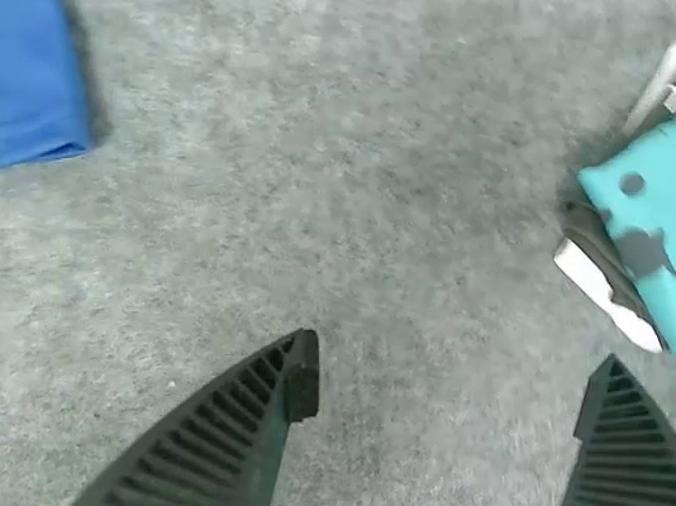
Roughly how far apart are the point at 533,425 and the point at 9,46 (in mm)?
288

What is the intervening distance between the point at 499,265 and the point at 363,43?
0.402 feet

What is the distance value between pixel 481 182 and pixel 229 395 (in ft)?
0.646

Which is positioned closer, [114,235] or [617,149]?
[114,235]

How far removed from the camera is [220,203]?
0.829 feet

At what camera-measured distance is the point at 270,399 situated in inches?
4.35

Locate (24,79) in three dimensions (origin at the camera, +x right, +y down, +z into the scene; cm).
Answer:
(-12.8, -7.1, 23.8)

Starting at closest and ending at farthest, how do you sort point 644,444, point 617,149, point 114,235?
point 644,444
point 114,235
point 617,149

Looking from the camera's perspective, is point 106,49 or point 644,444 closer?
point 644,444

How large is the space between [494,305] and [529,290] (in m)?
0.020

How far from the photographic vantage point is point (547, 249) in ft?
0.914

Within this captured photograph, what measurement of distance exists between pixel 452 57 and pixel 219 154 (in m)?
0.119

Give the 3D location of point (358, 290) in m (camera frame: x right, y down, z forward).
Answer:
(0.010, 0.017, 0.262)

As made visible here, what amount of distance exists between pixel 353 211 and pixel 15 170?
0.465 ft

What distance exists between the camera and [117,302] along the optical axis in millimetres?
245

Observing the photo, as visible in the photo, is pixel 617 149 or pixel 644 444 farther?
pixel 617 149

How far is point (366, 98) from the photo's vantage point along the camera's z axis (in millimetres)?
264

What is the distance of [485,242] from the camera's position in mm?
273

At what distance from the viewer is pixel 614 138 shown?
11.23 inches

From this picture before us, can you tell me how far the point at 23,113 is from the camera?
235mm

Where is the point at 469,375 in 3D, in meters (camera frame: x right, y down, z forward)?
(0.062, 0.058, 0.270)

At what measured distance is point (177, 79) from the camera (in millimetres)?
251

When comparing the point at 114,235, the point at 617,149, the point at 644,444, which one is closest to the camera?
the point at 644,444
